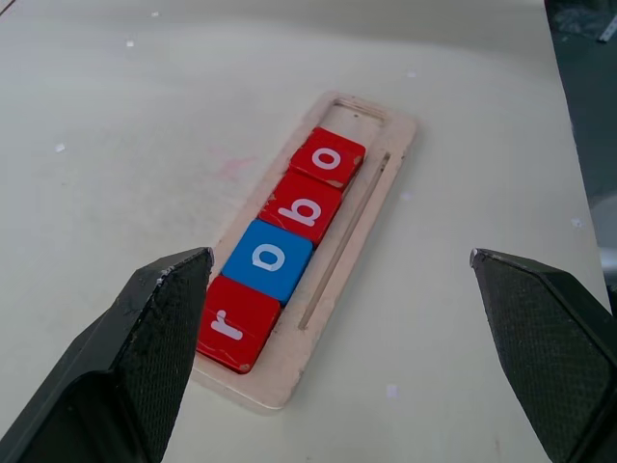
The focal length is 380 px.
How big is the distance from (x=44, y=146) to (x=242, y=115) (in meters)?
0.11

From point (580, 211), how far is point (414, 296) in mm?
109

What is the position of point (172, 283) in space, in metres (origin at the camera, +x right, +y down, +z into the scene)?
(-0.027, 0.010, 0.076)

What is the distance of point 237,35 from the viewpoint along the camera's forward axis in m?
0.25

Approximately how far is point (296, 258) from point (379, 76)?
0.14 m

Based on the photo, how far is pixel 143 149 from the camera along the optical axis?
0.21 metres

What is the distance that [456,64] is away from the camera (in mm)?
252

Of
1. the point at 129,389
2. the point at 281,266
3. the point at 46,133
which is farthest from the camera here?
the point at 46,133

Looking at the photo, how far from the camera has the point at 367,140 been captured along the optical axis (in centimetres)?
21.4

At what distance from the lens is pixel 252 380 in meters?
0.15

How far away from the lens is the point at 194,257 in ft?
0.29

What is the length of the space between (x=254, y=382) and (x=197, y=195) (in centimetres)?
9.7

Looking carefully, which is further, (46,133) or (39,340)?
(46,133)

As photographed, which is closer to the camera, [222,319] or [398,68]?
[222,319]

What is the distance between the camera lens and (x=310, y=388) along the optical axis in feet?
0.50

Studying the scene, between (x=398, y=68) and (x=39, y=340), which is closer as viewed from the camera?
(x=39, y=340)

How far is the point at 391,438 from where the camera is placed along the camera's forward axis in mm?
144

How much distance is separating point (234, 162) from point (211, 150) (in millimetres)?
15

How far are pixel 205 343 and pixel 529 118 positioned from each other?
226mm

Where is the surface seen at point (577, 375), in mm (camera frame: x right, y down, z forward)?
(46, 25, 64)

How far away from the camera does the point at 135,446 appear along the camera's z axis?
64mm

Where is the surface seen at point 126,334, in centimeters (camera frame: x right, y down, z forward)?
(-3.0, 1.7, 6.2)

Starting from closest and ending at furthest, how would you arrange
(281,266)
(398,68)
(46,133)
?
1. (281,266)
2. (46,133)
3. (398,68)
